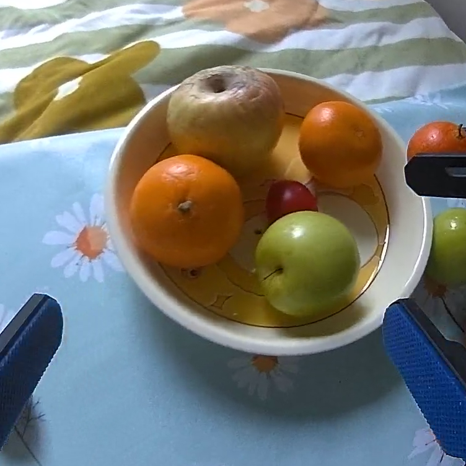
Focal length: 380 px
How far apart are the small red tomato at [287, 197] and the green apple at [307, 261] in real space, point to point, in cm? 5.5 cm.
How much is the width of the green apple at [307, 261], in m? 0.052 m.
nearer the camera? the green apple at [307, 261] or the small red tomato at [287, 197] The green apple.
